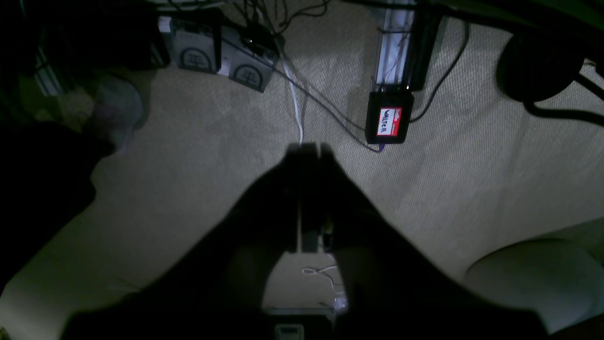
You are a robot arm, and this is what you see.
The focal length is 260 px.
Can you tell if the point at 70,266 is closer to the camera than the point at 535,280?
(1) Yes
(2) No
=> (2)
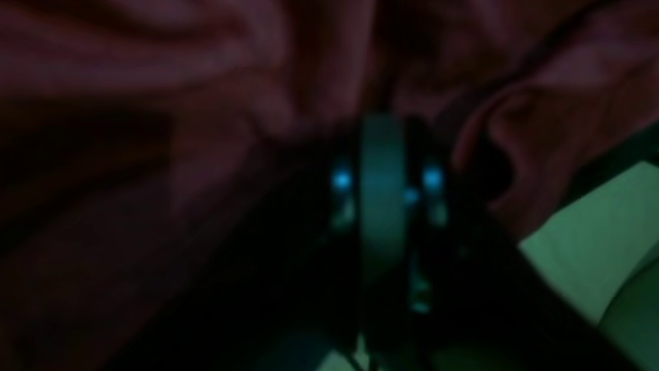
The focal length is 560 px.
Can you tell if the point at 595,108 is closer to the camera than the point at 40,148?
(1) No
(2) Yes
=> (1)
